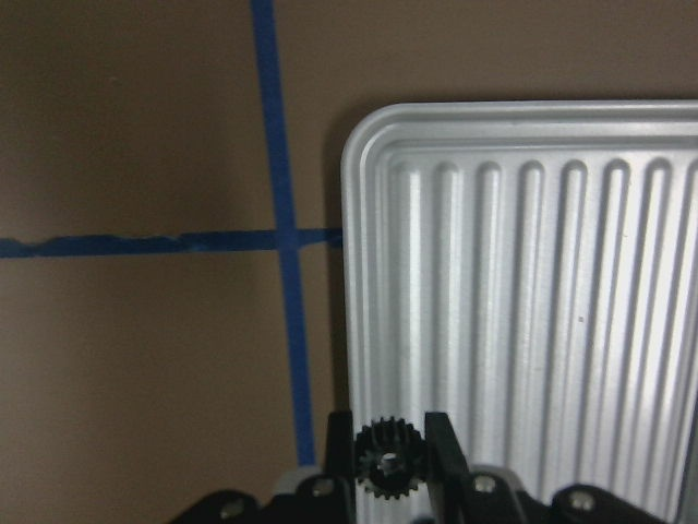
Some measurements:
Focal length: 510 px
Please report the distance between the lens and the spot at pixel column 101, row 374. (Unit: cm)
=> 28 centimetres
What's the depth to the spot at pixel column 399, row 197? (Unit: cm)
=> 25 centimetres
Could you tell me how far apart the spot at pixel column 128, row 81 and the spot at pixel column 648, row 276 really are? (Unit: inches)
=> 11 inches
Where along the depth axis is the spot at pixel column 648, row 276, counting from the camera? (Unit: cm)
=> 26 centimetres
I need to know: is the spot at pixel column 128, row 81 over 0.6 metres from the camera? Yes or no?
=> no
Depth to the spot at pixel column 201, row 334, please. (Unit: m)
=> 0.27 metres
